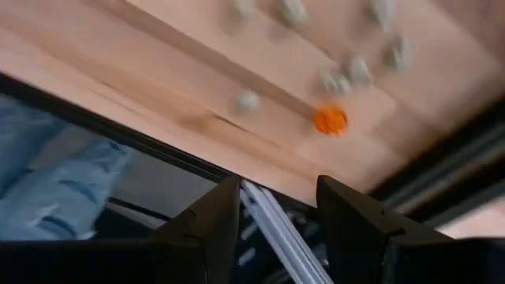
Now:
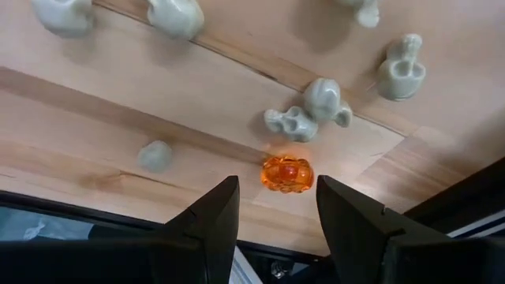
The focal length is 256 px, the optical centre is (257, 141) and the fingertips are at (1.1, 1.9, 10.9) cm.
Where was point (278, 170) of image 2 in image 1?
[330, 120]
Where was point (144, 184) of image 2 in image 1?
[227, 128]
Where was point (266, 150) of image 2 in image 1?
[317, 105]
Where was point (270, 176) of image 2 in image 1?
[324, 124]
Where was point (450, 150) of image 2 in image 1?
[428, 117]
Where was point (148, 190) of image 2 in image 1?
[228, 134]
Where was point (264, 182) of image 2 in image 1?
[319, 129]
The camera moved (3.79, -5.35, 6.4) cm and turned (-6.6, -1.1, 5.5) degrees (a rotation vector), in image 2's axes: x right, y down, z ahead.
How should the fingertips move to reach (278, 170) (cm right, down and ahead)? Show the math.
In image 1: (330, 120)
Lens distortion: small
With the camera's turn undone = (330, 120) rotated by (6.6, 1.1, -5.5) degrees = (333, 82)
Parallax in y = 82 − 170 = -88 px
Pixels from centre = 82 − 141 = -59 px
Depth = (focal length × move down − pixels from centre × move ahead) / parallax = (256 × (-5.35) − (-59) × 6.4) / (-88) = (-1369.6 − (-377.6)) / (-88) = -992 / (-88) = 11.3 cm
Right of the camera = (x − centre x) × depth / focal length = (278 − 257) × 11.3 / 256 = 0.9 cm
Down from the camera = (y − centre y) × depth / focal length = (170 − 141) × 11.3 / 256 = 1.3 cm
From the fingertips = (right, down, depth) − fingertips = (0.9, 1.3, 11.3) − (1.1, 1.9, 10.9) = (-0.2, -0.6, 0.4) cm
Is that point where the fingertips would close? maybe
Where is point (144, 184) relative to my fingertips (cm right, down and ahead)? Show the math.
In image 1: (227, 128)
Lens distortion: small
With the camera's turn undone = (227, 128) rotated by (6.6, 1.1, -5.5) degrees = (229, 101)
Parallax in x = 229 − 144 = 85 px
Pixels from centre = 229 − 257 = -28 px
Depth = (focal length × move right − pixels from centre × move ahead) / parallax = (256 × 3.79 − (-28) × 6.4) / 85 = (970.24 − (-179.2)) / 85 = 1149.44 / 85 = 13.5 cm
Right of the camera = (x − centre x) × depth / focal length = (144 − 257) × 13.5 / 256 = -6.0 cm
Down from the camera = (y − centre y) × depth / focal length = (184 − 141) × 13.5 / 256 = 2.3 cm
From the fingertips = (right, down, depth) − fingertips = (-6.0, 2.3, 13.5) − (1.1, 1.9, 10.9) = (-7.1, 0.4, 2.6) cm
Is that point where the fingertips would close? no
